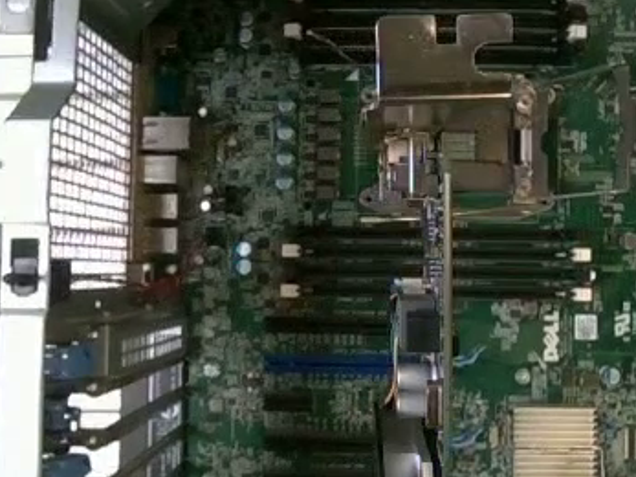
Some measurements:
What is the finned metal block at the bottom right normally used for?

Cooling a chip.

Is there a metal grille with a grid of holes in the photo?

Yes, on the left.

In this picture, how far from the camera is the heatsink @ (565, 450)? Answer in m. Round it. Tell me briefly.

Roughly 0.36 meters from the viewpoint.

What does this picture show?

It shows the inside of an open computer, with a green circuit board full of slots and components next to a metal case panel, and a thin board standing up in front.

